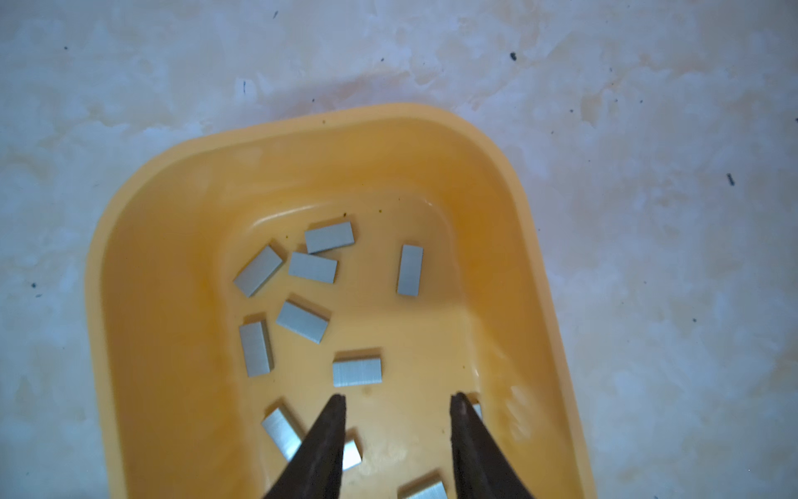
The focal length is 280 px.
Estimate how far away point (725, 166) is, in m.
0.189
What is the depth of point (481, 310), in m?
0.163
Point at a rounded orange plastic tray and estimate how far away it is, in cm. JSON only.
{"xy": [173, 259], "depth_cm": 12.5}
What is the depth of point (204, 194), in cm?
12.2
